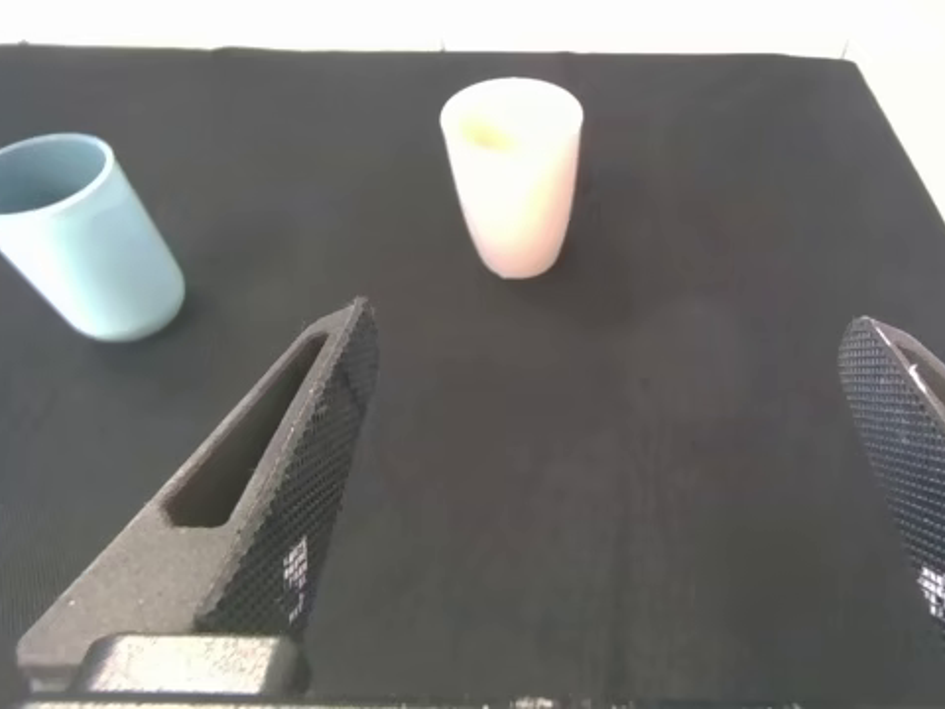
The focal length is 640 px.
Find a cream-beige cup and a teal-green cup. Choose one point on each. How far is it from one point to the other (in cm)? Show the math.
Cream-beige cup: pixel (512, 174), depth ≈ 34.6 cm
Teal-green cup: pixel (75, 235), depth ≈ 32.4 cm
Offset in the image plane ≈ 22.5 cm
Depth offset = 34.6 - 32.4 = 2.2 cm
Distance = sqrt(offset in the image plane^2 + depth offset^2) = sqrt(22.5^2 + 2.2^2) = 22.6 cm
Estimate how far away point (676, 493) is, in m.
0.325
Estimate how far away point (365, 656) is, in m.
0.276
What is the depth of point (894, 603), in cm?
29.2
